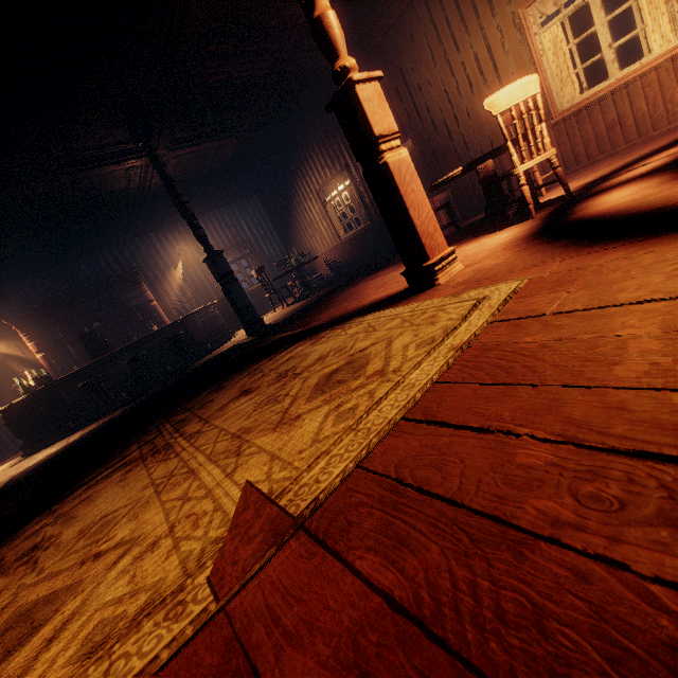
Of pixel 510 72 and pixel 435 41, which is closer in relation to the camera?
pixel 510 72

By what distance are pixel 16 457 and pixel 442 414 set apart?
9.79 metres

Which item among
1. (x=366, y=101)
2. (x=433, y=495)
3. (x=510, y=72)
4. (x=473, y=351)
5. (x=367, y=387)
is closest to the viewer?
(x=433, y=495)

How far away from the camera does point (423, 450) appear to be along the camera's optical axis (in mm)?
985

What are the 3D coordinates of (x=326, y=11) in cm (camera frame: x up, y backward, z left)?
(235, -243, 9)

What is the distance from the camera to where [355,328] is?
2.66m

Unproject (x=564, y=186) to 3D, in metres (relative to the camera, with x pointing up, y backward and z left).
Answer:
(1.53, -3.42, -2.27)

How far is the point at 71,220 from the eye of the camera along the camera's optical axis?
757 cm

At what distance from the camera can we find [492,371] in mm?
1195

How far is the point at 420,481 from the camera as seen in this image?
2.89ft

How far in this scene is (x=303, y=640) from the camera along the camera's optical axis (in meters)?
0.65

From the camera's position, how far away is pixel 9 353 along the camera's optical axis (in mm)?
8320

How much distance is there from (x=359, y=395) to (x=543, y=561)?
0.96 m

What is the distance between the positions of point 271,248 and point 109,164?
639 cm

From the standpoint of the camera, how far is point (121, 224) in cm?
912

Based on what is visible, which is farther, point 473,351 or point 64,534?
point 64,534

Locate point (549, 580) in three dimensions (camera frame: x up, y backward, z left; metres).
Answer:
(-0.39, -0.54, -0.34)

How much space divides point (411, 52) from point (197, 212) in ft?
25.2

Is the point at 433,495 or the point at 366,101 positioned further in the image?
the point at 366,101

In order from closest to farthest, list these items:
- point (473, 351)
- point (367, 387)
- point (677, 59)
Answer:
1. point (473, 351)
2. point (367, 387)
3. point (677, 59)

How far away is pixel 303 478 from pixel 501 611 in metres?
0.69

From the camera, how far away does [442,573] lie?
64 centimetres

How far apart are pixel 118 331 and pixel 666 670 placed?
1130 cm
